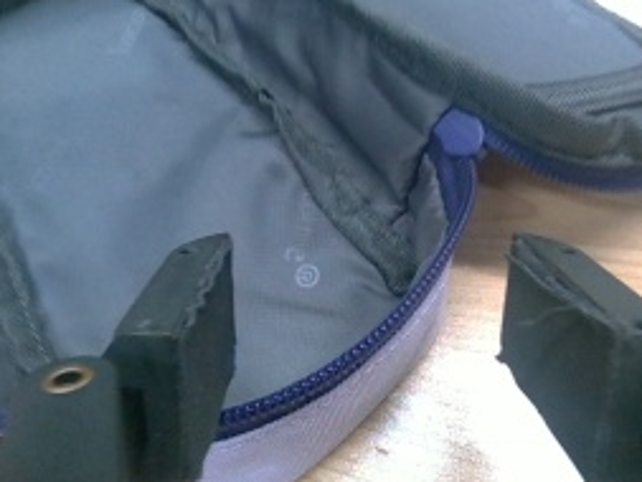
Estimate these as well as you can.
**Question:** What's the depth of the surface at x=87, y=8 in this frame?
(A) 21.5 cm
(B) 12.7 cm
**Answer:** A

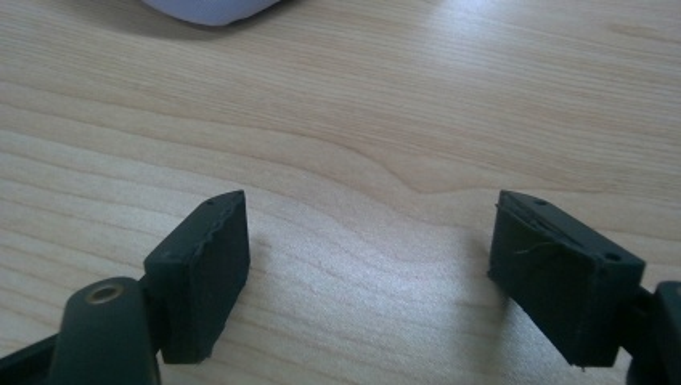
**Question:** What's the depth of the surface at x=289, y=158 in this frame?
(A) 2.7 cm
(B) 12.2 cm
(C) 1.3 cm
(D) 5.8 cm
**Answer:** B

